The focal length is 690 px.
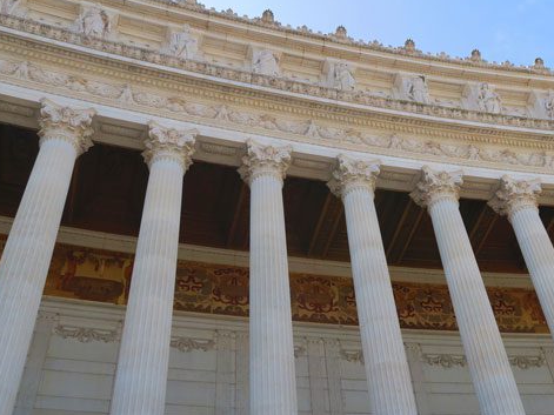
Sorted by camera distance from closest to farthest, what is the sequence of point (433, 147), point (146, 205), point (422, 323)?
point (146, 205) → point (433, 147) → point (422, 323)

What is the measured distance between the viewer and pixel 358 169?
1884 cm

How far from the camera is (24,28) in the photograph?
61.0 feet

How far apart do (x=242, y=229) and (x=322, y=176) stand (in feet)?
16.2

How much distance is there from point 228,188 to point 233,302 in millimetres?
3705

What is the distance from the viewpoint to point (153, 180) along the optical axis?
56.1 feet

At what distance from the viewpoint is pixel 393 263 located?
81.9 ft

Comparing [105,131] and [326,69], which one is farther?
[326,69]

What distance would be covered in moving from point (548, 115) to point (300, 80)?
869cm

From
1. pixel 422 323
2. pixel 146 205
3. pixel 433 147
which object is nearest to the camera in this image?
pixel 146 205

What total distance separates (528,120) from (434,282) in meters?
6.99

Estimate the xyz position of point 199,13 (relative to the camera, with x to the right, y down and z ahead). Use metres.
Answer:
(-2.35, -5.95, 21.81)

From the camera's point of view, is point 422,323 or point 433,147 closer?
point 433,147

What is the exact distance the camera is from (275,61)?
22.0 m

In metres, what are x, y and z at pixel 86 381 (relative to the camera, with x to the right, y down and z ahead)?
(-5.28, 4.86, 19.89)

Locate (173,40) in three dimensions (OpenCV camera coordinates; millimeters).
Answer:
(-3033, -4950, 21132)

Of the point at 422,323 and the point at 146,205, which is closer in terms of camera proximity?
the point at 146,205

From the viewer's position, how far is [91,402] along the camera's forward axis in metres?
19.5

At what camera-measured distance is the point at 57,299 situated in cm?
2128

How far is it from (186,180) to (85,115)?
554 centimetres

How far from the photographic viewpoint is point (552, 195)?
67.6 feet

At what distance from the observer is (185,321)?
2191 centimetres

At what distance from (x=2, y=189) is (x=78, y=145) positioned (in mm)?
6113
